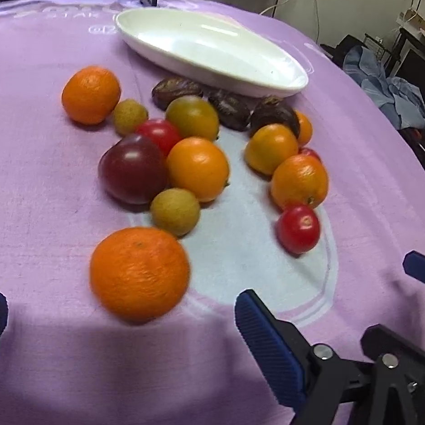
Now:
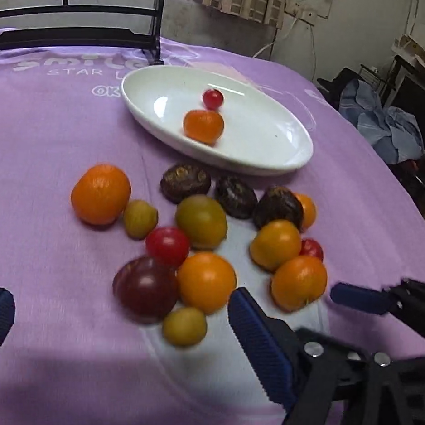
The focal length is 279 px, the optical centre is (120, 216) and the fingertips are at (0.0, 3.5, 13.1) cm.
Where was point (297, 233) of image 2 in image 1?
[294, 138]
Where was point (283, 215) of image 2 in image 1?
[279, 122]
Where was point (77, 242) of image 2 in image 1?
[66, 139]
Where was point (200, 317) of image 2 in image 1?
[191, 199]
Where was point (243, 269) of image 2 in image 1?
[238, 172]
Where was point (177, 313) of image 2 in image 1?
[166, 193]
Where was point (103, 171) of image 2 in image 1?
[93, 70]
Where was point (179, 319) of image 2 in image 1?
[168, 196]
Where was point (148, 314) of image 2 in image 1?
[135, 194]
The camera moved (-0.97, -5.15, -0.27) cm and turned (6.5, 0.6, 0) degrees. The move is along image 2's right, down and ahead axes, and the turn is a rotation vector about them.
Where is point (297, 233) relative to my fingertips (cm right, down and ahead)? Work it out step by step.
Match in image 1: (294, 138)
Lens distortion: too large to triangulate
Depth by eye ~ 18.1 cm
Right of the camera ~ 13.4 cm
Down from the camera ~ 1.3 cm
From the fingertips = (right, down, depth) - fingertips = (13.4, 1.3, 18.1) - (0.0, 3.5, 13.1) = (13.4, -2.2, 5.0) cm
Between the fingers? no
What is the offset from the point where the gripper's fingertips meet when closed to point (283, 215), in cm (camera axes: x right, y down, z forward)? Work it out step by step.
Match in image 1: (279, 122)
Lens distortion: too large to triangulate
Depth by eye ~ 19.4 cm
Right of the camera ~ 12.9 cm
Down from the camera ~ 0.0 cm
From the fingertips = (right, down, depth) - fingertips = (12.9, 0.0, 19.4) - (0.0, 3.5, 13.1) = (12.9, -3.5, 6.3) cm
Between the fingers? no
